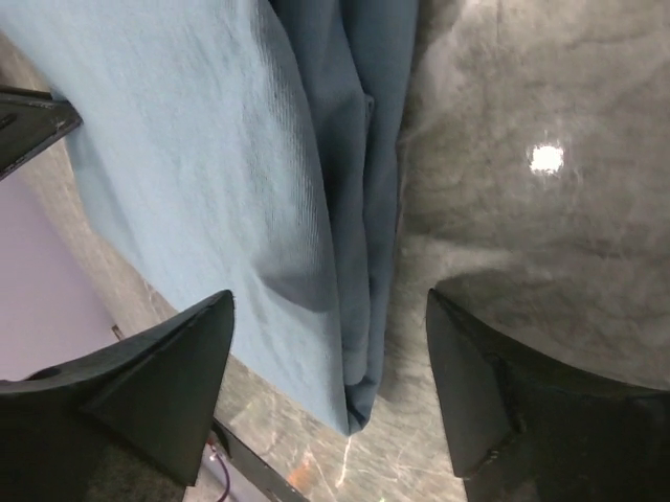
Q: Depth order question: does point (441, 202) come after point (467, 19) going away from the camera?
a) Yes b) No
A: a
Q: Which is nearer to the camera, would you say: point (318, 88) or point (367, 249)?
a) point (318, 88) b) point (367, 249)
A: a
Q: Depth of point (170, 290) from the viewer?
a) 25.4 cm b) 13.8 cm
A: a
